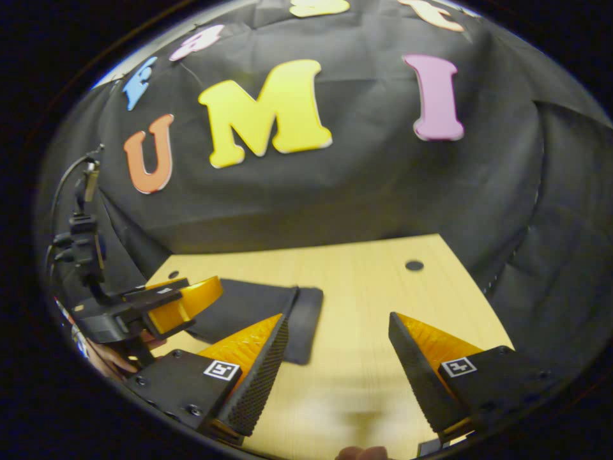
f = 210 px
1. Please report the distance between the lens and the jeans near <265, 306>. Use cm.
43.1 cm, roughly.
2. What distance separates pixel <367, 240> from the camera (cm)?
It's 63.8 cm away.
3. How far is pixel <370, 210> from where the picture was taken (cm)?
56.5 cm.
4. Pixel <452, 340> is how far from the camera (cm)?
Estimated at 8.1 cm.
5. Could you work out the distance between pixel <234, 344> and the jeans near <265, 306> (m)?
Just about 0.354 m.
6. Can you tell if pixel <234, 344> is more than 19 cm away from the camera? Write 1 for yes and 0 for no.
0
